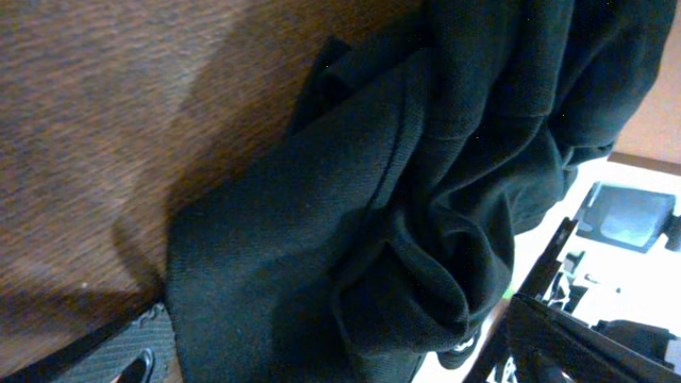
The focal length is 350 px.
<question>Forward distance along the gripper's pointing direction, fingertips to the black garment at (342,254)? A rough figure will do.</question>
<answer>2 cm</answer>
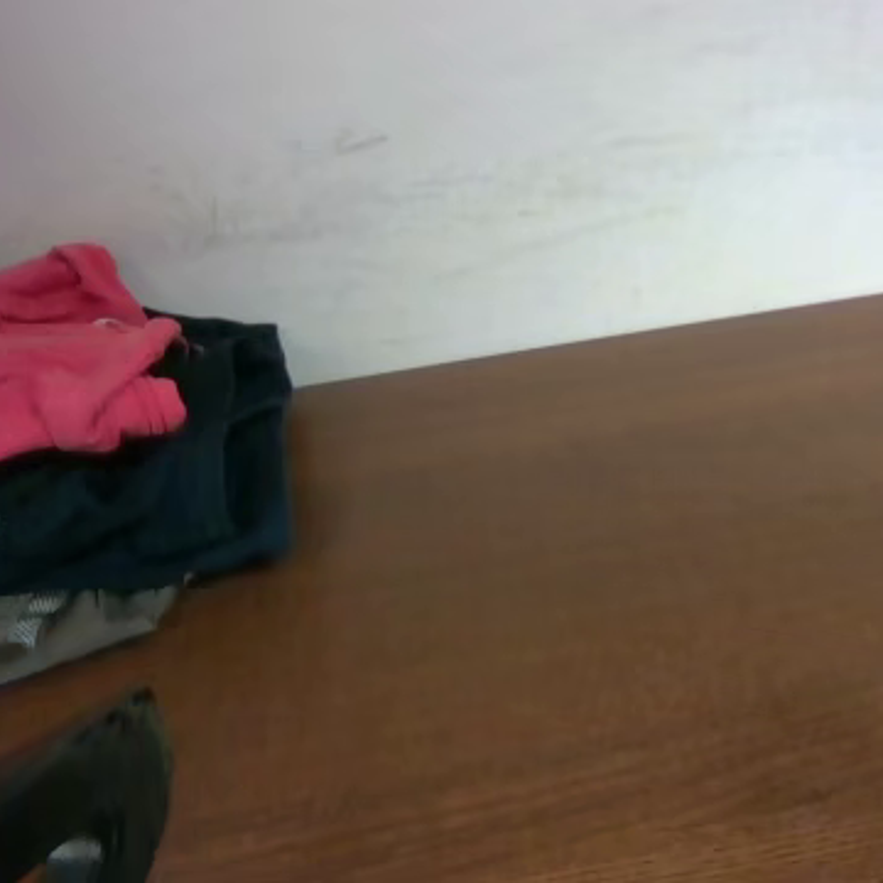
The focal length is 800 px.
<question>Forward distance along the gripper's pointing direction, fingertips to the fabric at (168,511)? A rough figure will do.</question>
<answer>25 cm</answer>
